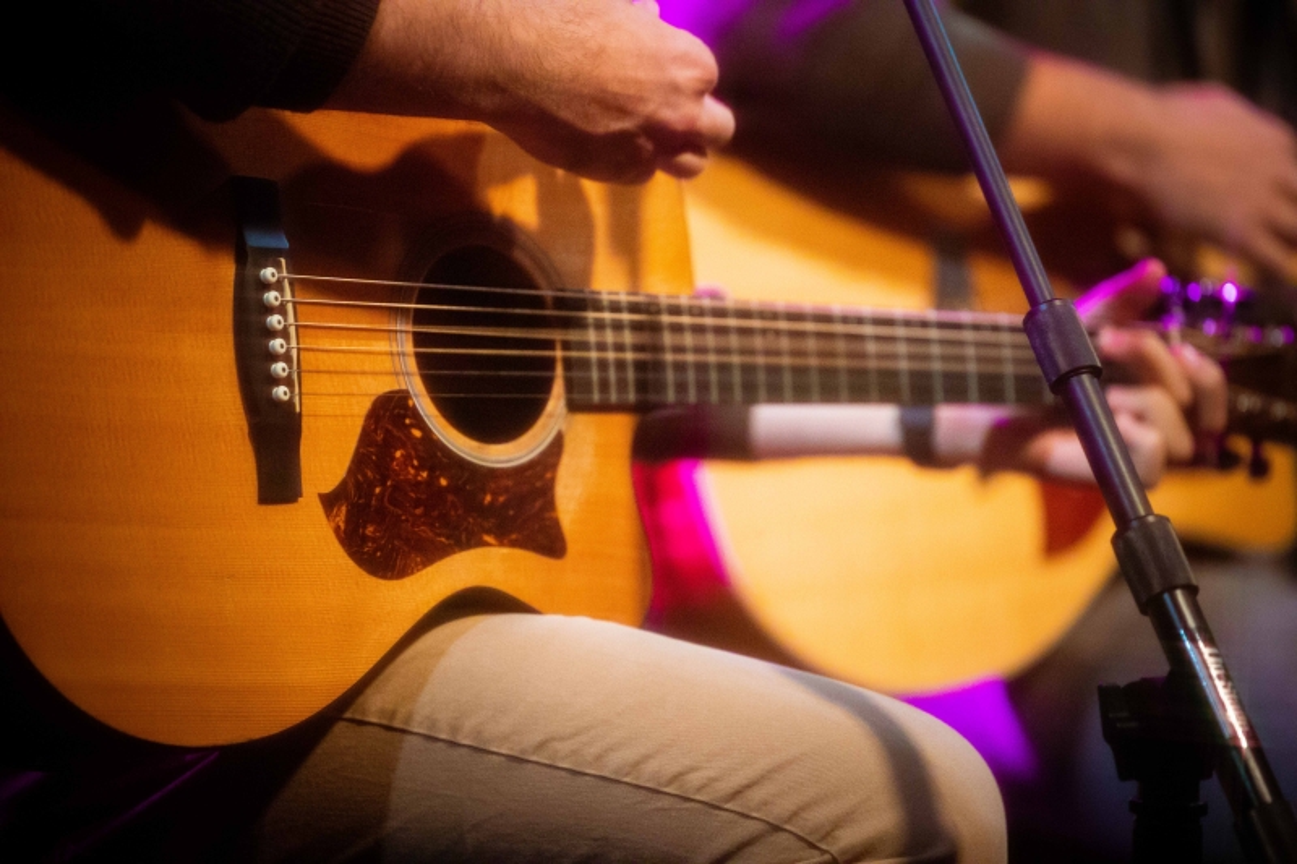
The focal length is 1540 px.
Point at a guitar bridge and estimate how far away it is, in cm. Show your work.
Position in the image: (266, 342)
Edges: (250, 177), (279, 501)
Size in the image = √((279 − 250)² + (501 − 177)²) = 325 px
True size ≈ 14.3 cm
Distance from the camera = focal length × true size / size in the image = 1540 × 14.3 / 325 = 67.8 cm
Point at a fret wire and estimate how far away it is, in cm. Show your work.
Position in the image: (610, 347)
Edges: (603, 292), (615, 401)
Size in the image = √((615 − 603)² + (401 − 292)²) = 110 px
True size ≈ 5.7 cm
Distance from the camera = focal length × true size / size in the image = 1540 × 5.7 / 110 = 79.8 cm
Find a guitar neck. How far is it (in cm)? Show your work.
Position in the image: (785, 352)
Edges: (566, 347), (1033, 362)
Size in the image = √((1033 − 566)² + (362 − 347)²) = 467 px
True size ≈ 27.0 cm
Distance from the camera = focal length × true size / size in the image = 1540 × 27.0 / 467 = 89.0 cm
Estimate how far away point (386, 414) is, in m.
0.709
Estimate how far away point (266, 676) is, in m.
0.666
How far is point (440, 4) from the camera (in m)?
0.689
